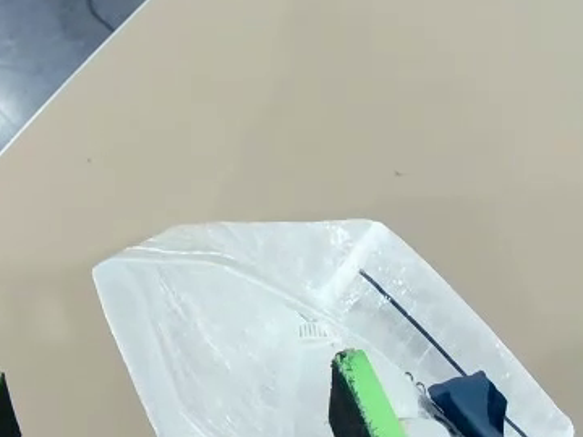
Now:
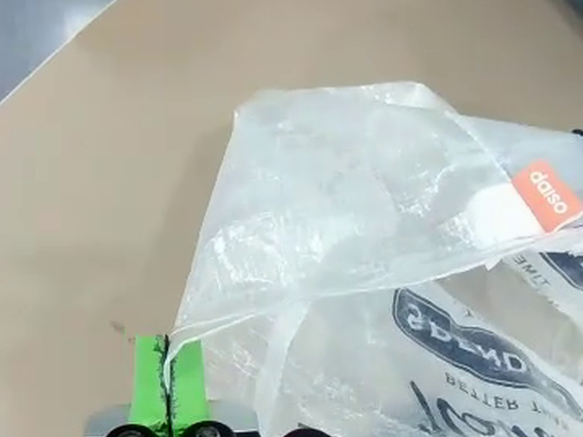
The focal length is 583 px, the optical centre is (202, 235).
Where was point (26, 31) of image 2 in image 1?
out of view
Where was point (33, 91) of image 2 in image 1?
out of view
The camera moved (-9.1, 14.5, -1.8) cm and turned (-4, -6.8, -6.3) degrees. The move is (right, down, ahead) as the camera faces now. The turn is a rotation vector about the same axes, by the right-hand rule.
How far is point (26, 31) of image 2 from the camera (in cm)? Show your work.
Same point in image 1: out of view, so can't triangulate
Estimated depth ~ 133.6 cm
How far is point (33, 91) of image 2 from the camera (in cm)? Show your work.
Same point in image 1: out of view, so can't triangulate
Estimated depth ~ 38.1 cm
